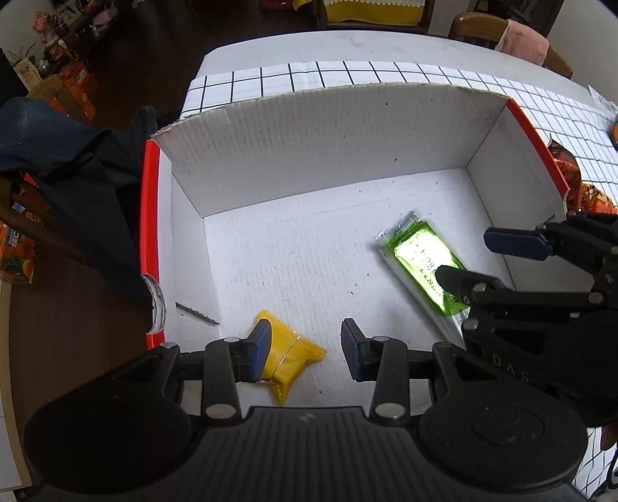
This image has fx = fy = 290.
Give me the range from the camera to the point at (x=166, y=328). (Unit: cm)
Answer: about 12.2 cm
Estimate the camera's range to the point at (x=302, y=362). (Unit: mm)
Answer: about 193 mm
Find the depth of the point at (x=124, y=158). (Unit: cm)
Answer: about 55.2 cm
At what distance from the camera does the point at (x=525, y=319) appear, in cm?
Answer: about 9.7 cm
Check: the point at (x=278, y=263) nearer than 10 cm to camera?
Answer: nope
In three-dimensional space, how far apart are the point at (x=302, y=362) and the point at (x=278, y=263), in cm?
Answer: about 8.1 cm
